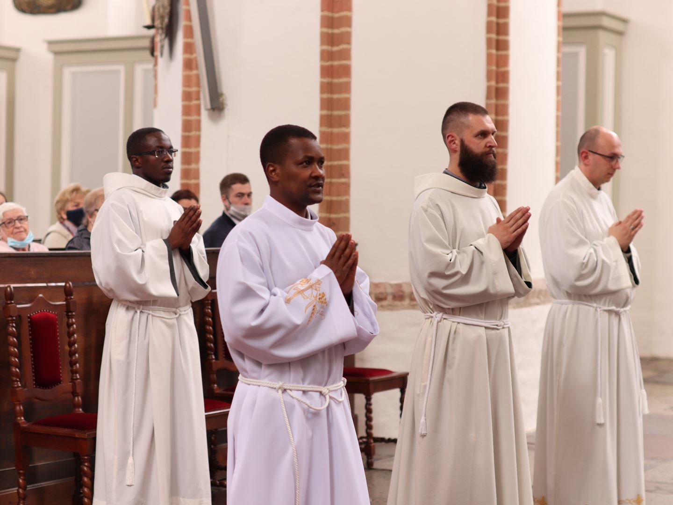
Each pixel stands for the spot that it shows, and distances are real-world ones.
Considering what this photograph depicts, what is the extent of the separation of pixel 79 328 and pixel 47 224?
8386mm

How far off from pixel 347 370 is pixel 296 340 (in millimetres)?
3328

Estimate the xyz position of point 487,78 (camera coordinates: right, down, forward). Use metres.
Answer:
(1.09, -1.25, 7.03)

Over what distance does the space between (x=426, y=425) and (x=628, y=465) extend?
1445mm

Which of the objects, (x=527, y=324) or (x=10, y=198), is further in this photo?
(x=10, y=198)

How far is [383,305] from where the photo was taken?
6938 mm

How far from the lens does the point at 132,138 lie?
477cm

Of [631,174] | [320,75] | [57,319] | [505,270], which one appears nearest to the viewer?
[505,270]

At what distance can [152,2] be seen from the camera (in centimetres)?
1189

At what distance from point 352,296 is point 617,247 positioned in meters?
2.40

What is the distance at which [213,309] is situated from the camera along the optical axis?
594cm

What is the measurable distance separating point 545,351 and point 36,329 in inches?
104

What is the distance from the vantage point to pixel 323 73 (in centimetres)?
688

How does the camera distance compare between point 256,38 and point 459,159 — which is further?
point 256,38

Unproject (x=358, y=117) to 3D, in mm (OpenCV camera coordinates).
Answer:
(156, -950, 6891)

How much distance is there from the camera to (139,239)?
467cm

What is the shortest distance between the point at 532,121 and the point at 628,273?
102 inches

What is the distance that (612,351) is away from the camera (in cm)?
506

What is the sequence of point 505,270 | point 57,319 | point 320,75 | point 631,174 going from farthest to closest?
point 631,174 → point 320,75 → point 57,319 → point 505,270

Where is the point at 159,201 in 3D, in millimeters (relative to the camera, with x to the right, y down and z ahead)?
(-877, -251, 4845)

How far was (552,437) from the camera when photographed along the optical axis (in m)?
5.09

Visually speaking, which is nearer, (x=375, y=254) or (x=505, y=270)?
(x=505, y=270)

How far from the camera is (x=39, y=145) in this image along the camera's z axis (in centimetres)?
1305
